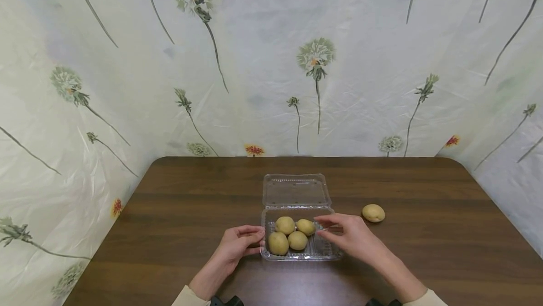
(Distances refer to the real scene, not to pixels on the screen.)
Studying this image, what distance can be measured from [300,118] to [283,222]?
320 millimetres

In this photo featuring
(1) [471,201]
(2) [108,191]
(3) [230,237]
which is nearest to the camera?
(3) [230,237]

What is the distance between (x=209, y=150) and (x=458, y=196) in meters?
0.728

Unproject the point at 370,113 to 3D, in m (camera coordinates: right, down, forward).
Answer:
(0.267, -0.120, 0.624)

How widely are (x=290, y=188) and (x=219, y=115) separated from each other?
0.309 m

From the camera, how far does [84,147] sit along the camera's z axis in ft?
1.663

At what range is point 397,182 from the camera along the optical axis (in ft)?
2.178

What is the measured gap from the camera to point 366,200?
0.636 m

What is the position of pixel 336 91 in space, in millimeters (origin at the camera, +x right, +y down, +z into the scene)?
(162, -169, 568)

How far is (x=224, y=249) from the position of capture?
43.8 centimetres

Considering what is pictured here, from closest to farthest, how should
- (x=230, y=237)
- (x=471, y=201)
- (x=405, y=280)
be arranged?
(x=405, y=280) < (x=230, y=237) < (x=471, y=201)

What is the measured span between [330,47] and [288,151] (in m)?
0.369

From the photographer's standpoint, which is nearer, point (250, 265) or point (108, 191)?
point (250, 265)

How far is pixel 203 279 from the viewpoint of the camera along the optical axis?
15.81 inches

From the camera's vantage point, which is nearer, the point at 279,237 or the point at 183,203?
the point at 279,237

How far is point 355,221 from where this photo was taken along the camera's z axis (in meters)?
0.441

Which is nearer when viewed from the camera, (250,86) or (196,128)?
(250,86)

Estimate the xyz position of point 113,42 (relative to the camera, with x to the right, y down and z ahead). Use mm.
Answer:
(-343, -264, 472)

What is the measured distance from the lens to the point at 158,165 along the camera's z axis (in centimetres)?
75.4

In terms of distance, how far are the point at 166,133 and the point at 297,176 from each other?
1.392ft

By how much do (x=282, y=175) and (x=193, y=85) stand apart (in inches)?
14.25

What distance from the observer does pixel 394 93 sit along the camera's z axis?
58.1 centimetres

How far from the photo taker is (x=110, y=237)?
55.5 cm
